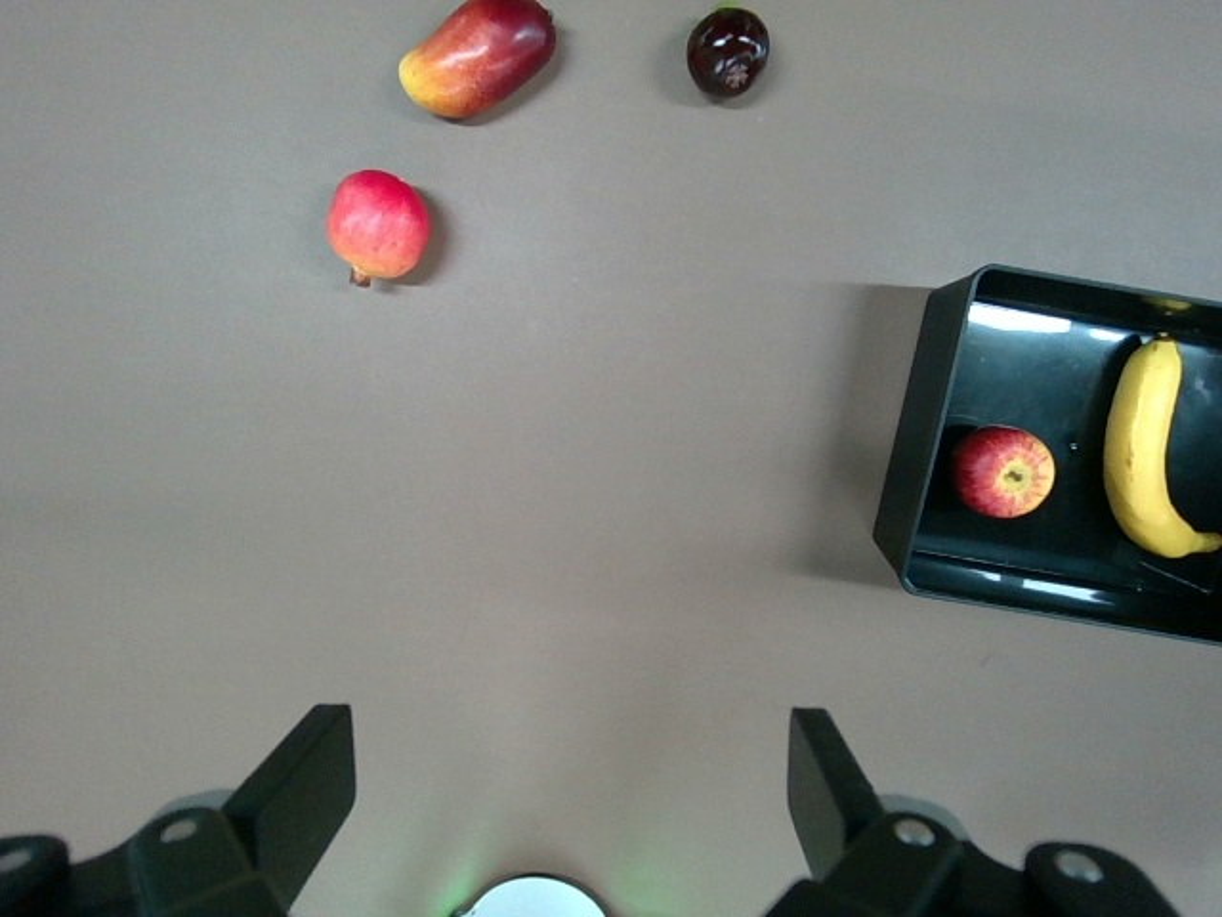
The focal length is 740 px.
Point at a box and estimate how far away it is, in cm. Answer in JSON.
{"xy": [913, 459], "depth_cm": 57.2}
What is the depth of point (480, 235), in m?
0.608
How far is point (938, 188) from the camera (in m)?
0.589
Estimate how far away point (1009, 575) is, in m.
0.641
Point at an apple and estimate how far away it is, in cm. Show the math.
Position in the image: (1003, 474)
Opposite edges: (951, 472), (1054, 472)
Size in pixels = 1054 − 951 = 103 px
Actual size ≈ 7.5 cm
Distance = focal length × actual size / size in pixels = 740 × 7.5 / 103 = 53.9 cm
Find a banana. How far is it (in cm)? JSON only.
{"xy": [1142, 449], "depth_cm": 57.9}
